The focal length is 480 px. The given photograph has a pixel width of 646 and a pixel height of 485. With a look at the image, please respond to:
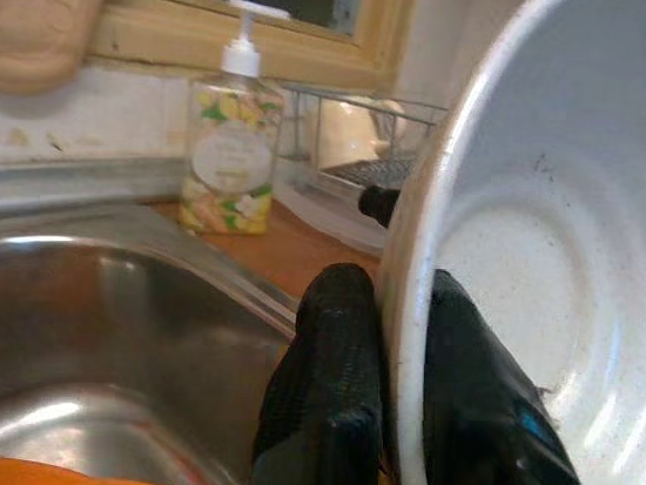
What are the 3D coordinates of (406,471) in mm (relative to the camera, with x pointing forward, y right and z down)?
(60, 11, 30)

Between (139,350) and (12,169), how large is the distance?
17.4cm

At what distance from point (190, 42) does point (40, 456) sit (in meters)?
0.379

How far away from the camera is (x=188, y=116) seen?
38.3cm

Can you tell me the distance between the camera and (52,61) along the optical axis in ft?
1.210

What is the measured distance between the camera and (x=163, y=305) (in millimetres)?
348

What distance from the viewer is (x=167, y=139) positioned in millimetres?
481

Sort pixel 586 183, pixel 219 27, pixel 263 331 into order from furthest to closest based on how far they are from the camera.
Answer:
pixel 219 27 → pixel 263 331 → pixel 586 183

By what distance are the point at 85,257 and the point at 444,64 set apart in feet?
2.180

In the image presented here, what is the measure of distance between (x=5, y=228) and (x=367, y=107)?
0.354 metres

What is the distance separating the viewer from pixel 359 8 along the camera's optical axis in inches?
27.54

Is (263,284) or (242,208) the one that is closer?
(263,284)

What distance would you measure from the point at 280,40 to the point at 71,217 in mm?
346

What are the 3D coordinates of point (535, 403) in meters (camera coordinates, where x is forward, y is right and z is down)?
(0.059, 0.027, 0.021)

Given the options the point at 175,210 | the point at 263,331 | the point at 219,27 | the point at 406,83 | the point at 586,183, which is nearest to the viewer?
the point at 586,183

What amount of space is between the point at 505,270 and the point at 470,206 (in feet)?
0.080

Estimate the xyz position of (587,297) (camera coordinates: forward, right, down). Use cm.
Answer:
(14.6, 8.4, 1.8)

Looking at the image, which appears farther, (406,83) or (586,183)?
(406,83)

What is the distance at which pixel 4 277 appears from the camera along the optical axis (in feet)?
1.056

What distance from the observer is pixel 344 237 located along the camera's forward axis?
0.427 meters

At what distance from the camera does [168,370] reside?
36.1 cm

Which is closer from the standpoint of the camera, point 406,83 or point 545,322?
point 545,322

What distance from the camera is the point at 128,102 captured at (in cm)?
44.2
